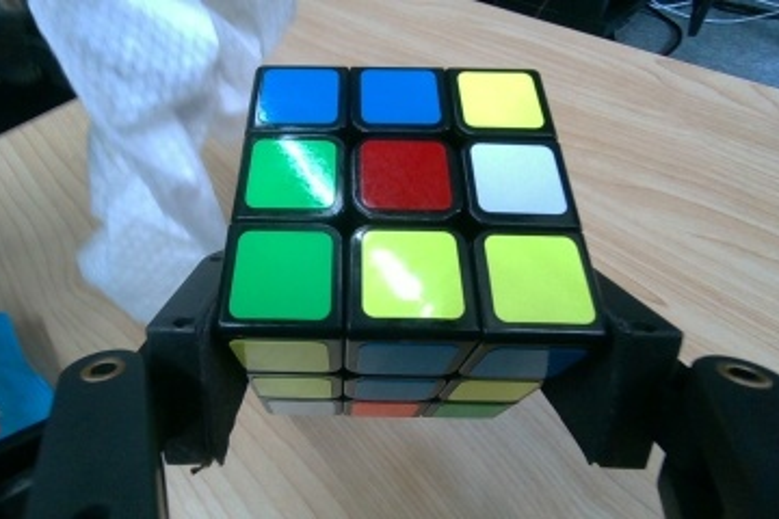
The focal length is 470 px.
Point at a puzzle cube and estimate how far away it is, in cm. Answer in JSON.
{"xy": [403, 204], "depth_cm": 6.7}
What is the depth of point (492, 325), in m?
0.061
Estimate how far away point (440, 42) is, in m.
0.369
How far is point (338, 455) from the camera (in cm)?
18.0
